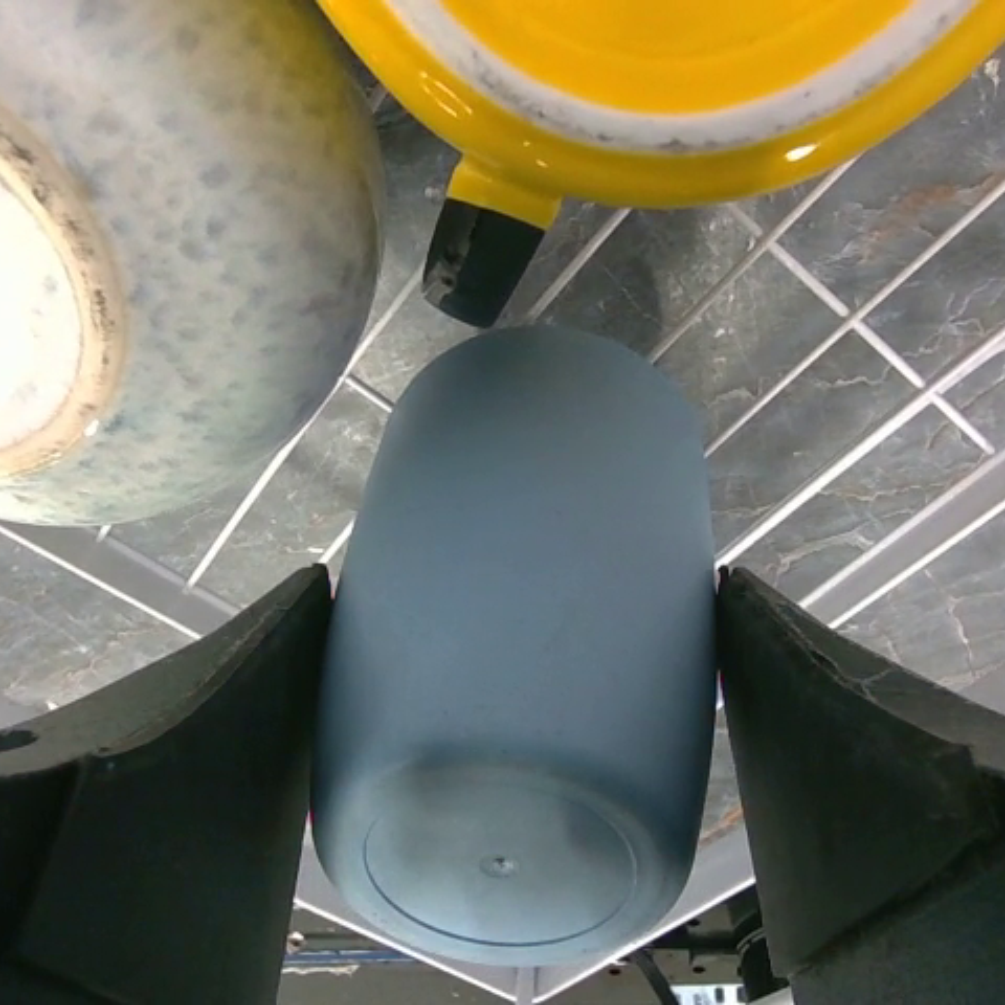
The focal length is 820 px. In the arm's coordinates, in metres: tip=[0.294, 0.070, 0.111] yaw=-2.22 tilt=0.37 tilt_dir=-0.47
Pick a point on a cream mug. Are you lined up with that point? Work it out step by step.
Cream mug: at (99, 273)
Where the gripper would land: (525, 597)
Error right in the picture ~ -0.047 m
Error up in the picture ~ 0.066 m
Picture right, in the arm's axes = (cos(yaw), sin(yaw)) = (cos(-2.22), sin(-2.22)) = (-0.605, -0.797)
Picture up, in the arm's axes = (-sin(yaw), cos(yaw)) = (0.797, -0.605)
Move = error right * picture right + error up * picture up = -0.047 * (-0.605, -0.797) + 0.066 * (0.797, -0.605) = (0.081, -0.002) m
Target = tip + move = (0.294, 0.070) + (0.081, -0.002) = (0.375, 0.068) m
Distance to move = sqrt(0.081**2 + (-0.002)**2) = 0.081 m
Lined up (within 0.02 m)? 0.081 >= 0.02, so no
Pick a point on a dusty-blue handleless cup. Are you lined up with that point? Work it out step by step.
Dusty-blue handleless cup: at (516, 631)
Where the gripper would land: (525, 597)
Error right in the picture ~ 0.001 m
Error up in the picture ~ 0.018 m, ignoring height (the point only appears below the landing spot because of the viewpoint)
Picture right, in the arm's axes = (cos(yaw), sin(yaw)) = (cos(-2.22), sin(-2.22)) = (-0.605, -0.797)
Picture up, in the arm's axes = (-sin(yaw), cos(yaw)) = (0.797, -0.605)
Move = error right * picture right + error up * picture up = 0.001 * (-0.605, -0.797) + 0.018 * (0.797, -0.605) = (0.014, -0.012) m
Target = tip + move = (0.294, 0.070) + (0.014, -0.012) = (0.308, 0.058) m
Distance to move = sqrt(0.014**2 + (-0.012)**2) = 0.018 m
Lined up (within 0.02 m)? 0.018 < 0.02, so yes
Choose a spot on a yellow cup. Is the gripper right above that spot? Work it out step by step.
Yellow cup: at (664, 84)
Where the gripper would land: (525, 597)
Error right in the picture ~ 0.015 m
Error up in the picture ~ 0.086 m
Picture right, in the arm's axes = (cos(yaw), sin(yaw)) = (cos(-2.22), sin(-2.22)) = (-0.605, -0.797)
Picture up, in the arm's axes = (-sin(yaw), cos(yaw)) = (0.797, -0.605)
Move = error right * picture right + error up * picture up = 0.015 * (-0.605, -0.797) + 0.086 * (0.797, -0.605) = (0.059, -0.064) m
Target = tip + move = (0.294, 0.070) + (0.059, -0.064) = (0.353, 0.006) m
Distance to move = sqrt(0.059**2 + (-0.064)**2) = 0.087 m
Lined up (within 0.02 m)? 0.087 >= 0.02, so no
